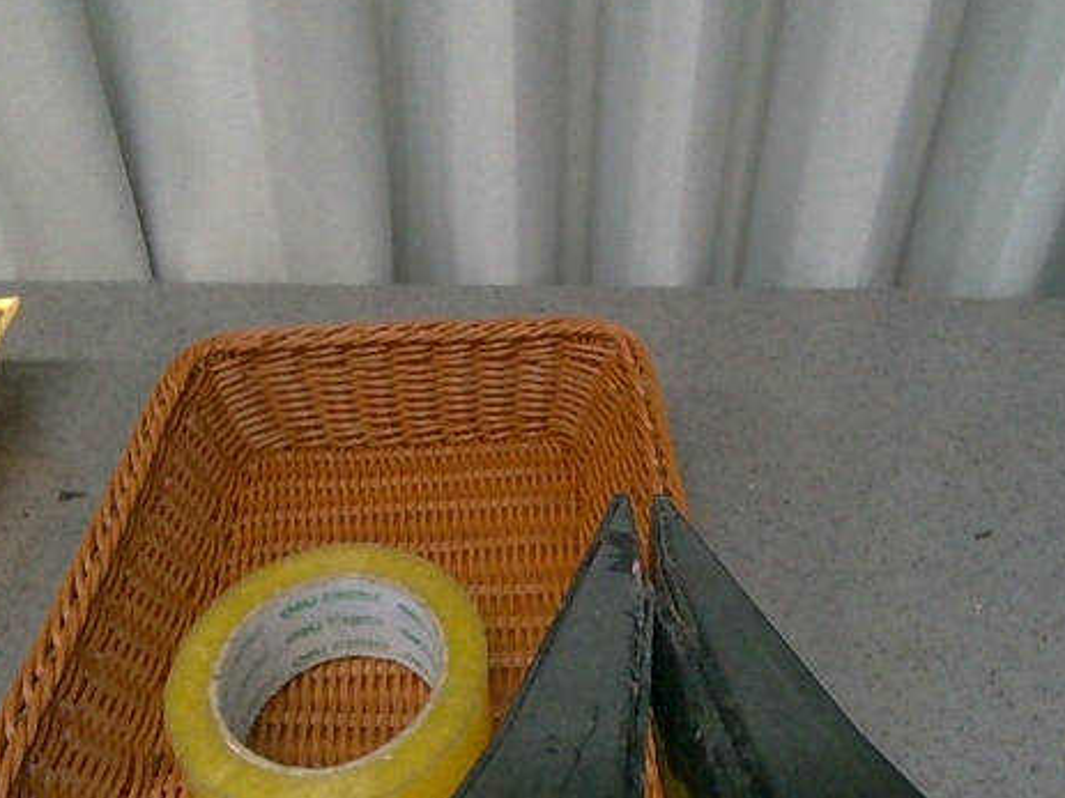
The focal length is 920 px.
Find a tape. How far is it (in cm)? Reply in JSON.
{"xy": [327, 601], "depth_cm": 35.7}
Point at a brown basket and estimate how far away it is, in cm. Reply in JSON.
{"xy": [472, 444], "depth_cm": 49.2}
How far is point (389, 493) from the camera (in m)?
0.459
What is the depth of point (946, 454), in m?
0.510
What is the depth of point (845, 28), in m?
0.576
